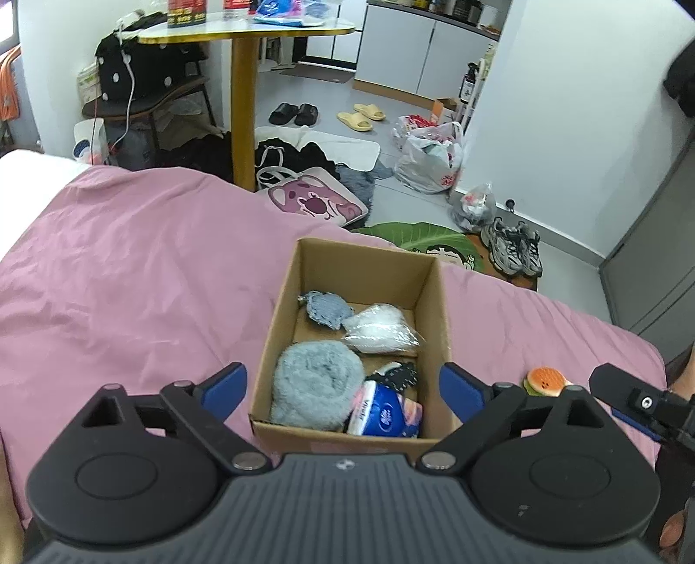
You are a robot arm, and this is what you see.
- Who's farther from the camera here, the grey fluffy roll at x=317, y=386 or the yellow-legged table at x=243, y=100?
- The yellow-legged table
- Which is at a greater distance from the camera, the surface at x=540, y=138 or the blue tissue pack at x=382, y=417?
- The surface at x=540, y=138
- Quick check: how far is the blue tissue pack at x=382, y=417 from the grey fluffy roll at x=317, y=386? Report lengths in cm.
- 6.1 centimetres
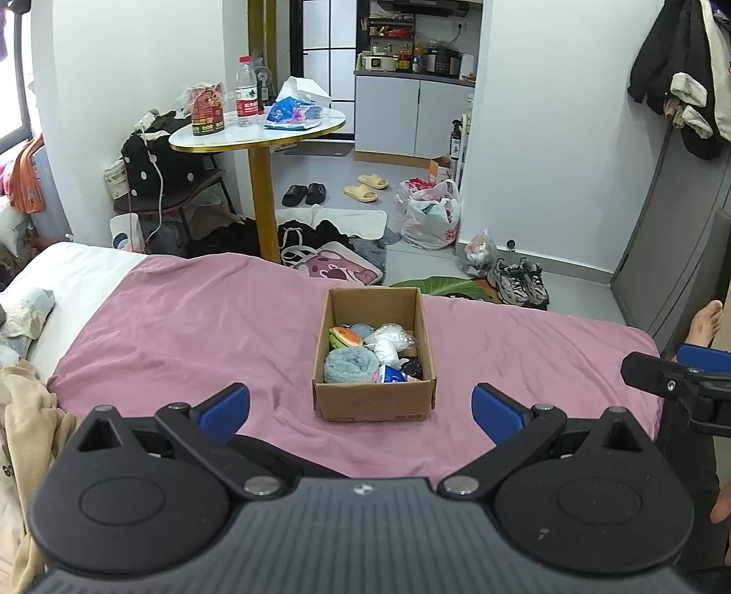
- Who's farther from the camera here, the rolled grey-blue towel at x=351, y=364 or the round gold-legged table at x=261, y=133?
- The round gold-legged table
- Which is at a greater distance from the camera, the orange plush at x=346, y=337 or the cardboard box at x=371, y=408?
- The orange plush
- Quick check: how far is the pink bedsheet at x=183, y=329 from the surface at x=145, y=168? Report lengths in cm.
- 92.7 centimetres
